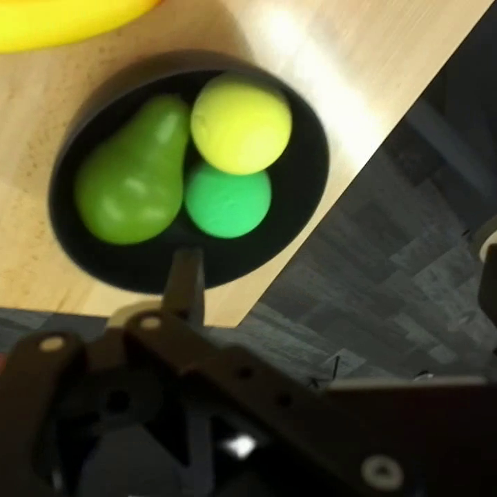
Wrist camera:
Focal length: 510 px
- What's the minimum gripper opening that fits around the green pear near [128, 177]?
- 5.9 centimetres
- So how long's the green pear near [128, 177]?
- 8.4 centimetres
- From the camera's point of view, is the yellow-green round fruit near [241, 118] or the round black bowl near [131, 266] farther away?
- The round black bowl
